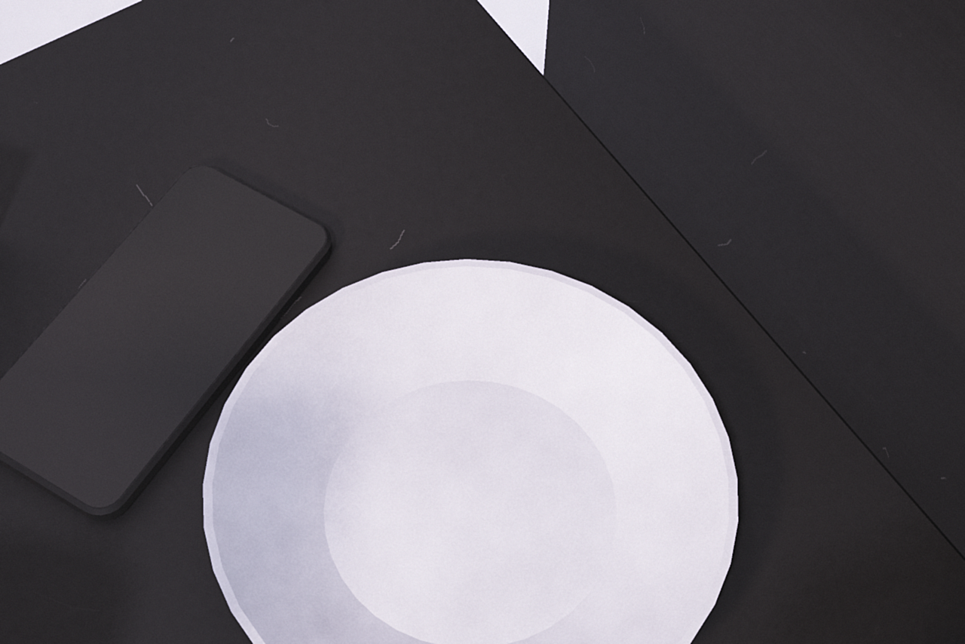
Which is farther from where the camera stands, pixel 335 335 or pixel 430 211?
pixel 430 211

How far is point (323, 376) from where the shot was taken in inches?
22.49

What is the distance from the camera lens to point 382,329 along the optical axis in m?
0.58

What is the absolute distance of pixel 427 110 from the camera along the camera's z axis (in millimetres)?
652

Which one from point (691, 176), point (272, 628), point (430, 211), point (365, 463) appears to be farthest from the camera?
point (691, 176)

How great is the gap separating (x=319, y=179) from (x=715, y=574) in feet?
0.73

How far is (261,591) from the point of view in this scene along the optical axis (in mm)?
524

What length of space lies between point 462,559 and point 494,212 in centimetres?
14.7

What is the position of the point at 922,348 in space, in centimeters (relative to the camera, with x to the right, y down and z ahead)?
(19.5, 1.2, 72.0)

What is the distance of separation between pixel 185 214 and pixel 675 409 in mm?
199

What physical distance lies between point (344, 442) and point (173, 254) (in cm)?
10.1

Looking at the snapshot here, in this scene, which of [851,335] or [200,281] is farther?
[851,335]

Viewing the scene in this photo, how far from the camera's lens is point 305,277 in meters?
0.60

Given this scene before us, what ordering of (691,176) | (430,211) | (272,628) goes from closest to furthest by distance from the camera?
(272,628), (430,211), (691,176)

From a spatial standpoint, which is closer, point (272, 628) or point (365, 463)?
point (272, 628)

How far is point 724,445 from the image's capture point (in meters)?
0.55

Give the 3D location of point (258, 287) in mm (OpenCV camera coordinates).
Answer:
(-82, -13, 597)

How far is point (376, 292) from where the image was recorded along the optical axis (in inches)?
22.82

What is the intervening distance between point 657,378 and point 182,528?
6.76 inches

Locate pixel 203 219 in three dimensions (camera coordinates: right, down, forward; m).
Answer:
(-0.105, -0.039, 0.612)

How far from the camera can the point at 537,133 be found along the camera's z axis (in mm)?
647

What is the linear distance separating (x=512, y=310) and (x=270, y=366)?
0.09 m

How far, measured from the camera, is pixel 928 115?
635mm
